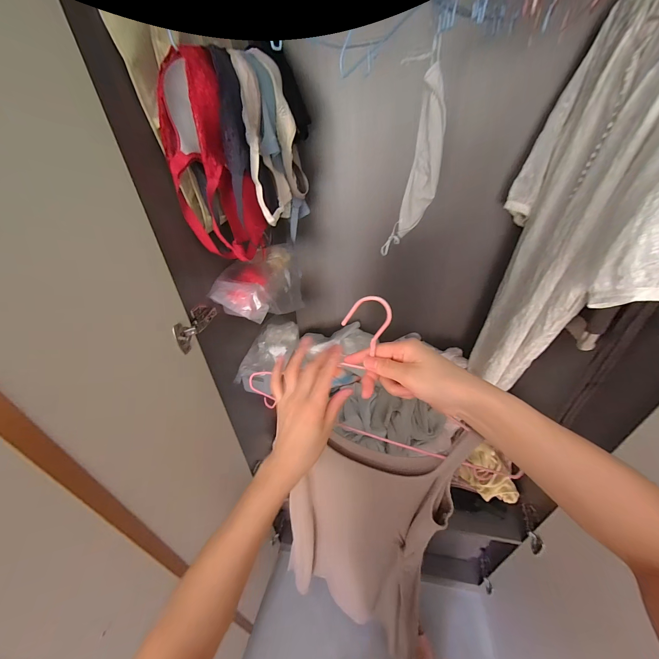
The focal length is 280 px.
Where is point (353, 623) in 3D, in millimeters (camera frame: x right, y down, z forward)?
(83, 1019, 960)

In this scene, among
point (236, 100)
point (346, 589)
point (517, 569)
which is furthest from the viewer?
point (346, 589)

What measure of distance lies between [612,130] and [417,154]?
14.96 inches

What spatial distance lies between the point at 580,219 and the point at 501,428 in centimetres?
52.1

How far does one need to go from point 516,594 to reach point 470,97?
140.3 centimetres

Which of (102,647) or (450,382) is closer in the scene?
(450,382)

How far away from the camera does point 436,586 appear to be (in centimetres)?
107.5

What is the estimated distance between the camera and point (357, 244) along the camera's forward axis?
1034mm

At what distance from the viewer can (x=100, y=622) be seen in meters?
0.507

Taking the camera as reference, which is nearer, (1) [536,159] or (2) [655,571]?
(2) [655,571]

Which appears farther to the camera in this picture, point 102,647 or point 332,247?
point 332,247

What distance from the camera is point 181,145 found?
42.2 centimetres

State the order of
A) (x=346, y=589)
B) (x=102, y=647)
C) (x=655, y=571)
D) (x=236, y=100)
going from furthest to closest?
(x=346, y=589) > (x=102, y=647) > (x=236, y=100) > (x=655, y=571)

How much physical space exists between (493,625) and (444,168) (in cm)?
149.2

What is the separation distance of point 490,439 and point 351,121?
872 mm

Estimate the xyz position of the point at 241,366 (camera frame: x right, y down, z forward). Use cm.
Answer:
(-22.8, 9.7, 72.0)

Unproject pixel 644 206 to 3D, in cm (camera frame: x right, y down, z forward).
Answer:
(45.8, -17.9, 40.3)

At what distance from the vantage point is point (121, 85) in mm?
354

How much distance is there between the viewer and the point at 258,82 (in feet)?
1.659

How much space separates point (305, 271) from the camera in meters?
1.087

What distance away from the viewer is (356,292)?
1.124 meters

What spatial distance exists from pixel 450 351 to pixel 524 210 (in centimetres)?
51.6

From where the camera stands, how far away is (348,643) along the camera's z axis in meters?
0.948
